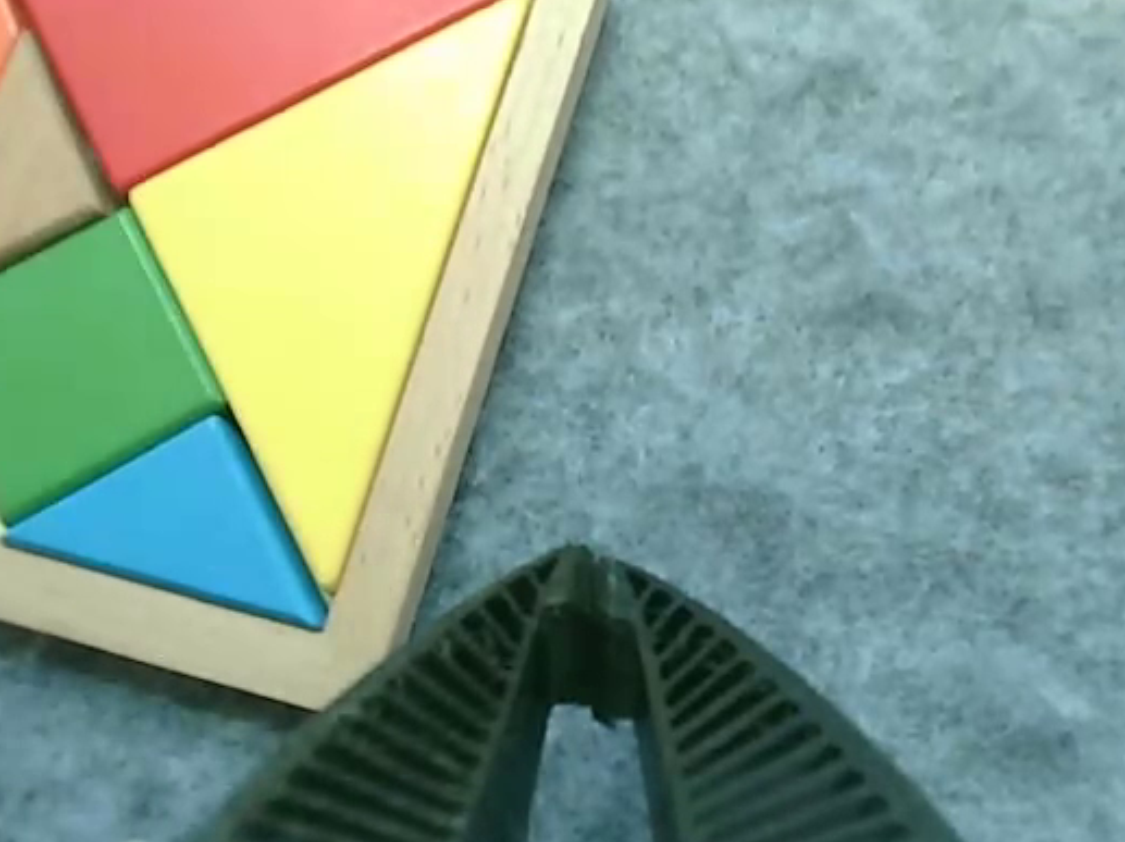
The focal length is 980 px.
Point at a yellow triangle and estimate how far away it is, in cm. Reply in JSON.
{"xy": [301, 233], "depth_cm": 14.0}
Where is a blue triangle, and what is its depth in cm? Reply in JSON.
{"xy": [186, 521], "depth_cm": 13.2}
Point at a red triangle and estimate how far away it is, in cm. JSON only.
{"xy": [186, 27], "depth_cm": 14.7}
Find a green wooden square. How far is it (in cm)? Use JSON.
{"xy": [70, 357], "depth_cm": 13.6}
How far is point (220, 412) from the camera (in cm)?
13.5
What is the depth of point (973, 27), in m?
0.16
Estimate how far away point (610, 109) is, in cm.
15.4
